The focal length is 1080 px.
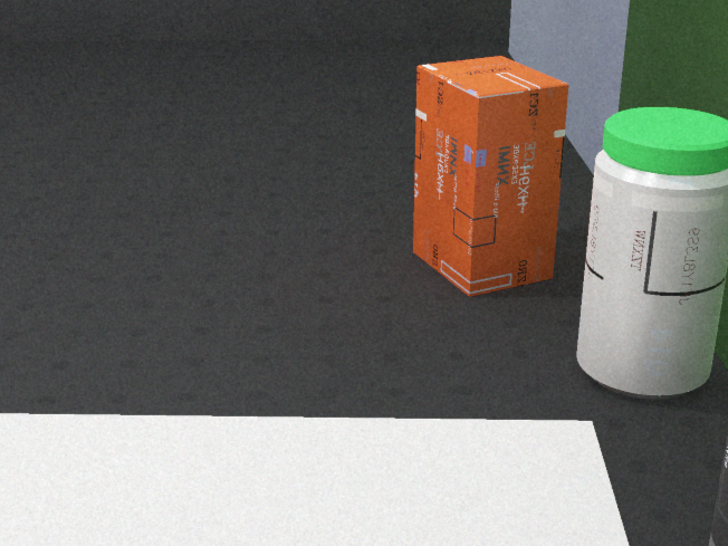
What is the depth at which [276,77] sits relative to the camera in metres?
1.108

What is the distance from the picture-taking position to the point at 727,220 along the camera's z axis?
20.00 inches

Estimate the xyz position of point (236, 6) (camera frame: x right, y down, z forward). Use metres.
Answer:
(-0.147, -0.307, 1.240)

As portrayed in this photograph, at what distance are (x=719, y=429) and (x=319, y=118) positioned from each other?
55.0cm

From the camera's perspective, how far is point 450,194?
648 millimetres

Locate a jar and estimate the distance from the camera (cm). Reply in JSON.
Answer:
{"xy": [658, 250], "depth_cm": 50.5}

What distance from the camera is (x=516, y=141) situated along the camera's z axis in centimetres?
62.0

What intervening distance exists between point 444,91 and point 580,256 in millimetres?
154

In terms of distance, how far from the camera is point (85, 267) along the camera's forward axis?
0.690 m

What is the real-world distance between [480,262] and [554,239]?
53 millimetres

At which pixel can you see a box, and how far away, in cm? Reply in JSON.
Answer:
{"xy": [488, 172], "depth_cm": 62.0}

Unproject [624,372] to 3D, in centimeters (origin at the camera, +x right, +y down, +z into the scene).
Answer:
(13.1, 5.0, 53.7)

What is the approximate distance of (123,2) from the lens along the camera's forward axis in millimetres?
1233

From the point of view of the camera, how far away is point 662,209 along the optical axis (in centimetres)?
49.6

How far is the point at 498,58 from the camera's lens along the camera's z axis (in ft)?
2.206

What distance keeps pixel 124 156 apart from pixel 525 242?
1.252ft
